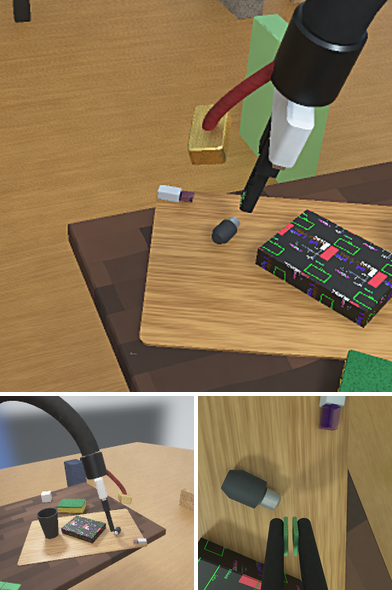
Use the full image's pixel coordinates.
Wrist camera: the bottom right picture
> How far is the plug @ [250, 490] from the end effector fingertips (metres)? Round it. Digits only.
0.03
